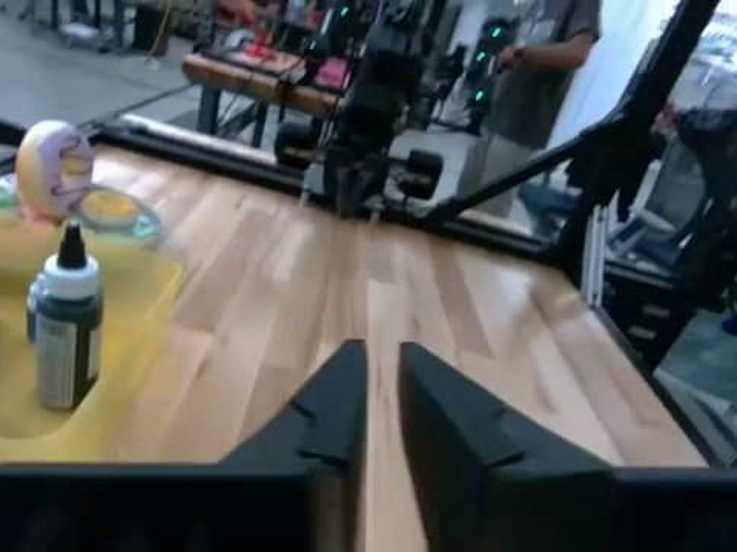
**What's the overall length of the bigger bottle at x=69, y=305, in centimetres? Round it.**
About 11 centimetres.

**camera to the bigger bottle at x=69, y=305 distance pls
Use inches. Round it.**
About 11 inches.

